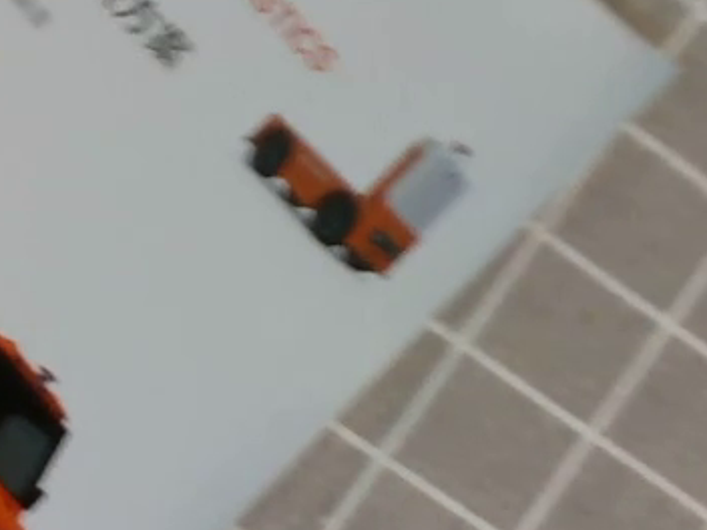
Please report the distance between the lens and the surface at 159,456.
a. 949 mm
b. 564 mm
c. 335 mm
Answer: c
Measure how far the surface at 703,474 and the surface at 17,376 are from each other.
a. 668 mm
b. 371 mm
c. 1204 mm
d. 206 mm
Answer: d
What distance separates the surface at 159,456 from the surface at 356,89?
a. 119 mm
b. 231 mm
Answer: a
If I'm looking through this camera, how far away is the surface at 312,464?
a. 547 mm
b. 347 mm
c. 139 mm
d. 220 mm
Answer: b
